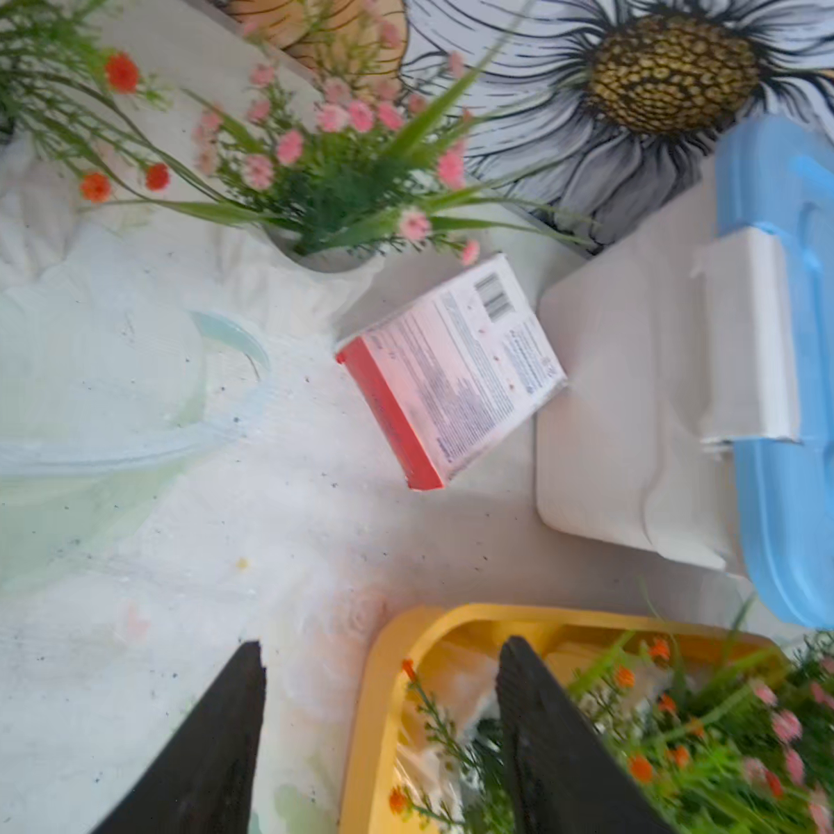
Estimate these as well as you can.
Suppose a robot must pull the potted gypsophila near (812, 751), not push it, so it lines up with the image centre. Which side of the potted gypsophila should the gripper hold, left or right? left
In a right-to-left scan of the image, is the potted gypsophila met before or after the midpoint? before
